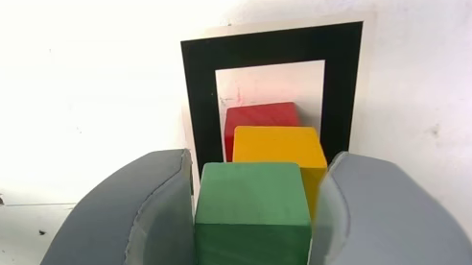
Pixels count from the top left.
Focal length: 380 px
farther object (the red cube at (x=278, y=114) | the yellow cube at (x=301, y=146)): red cube
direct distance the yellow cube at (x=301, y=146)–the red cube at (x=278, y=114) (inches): 1.8
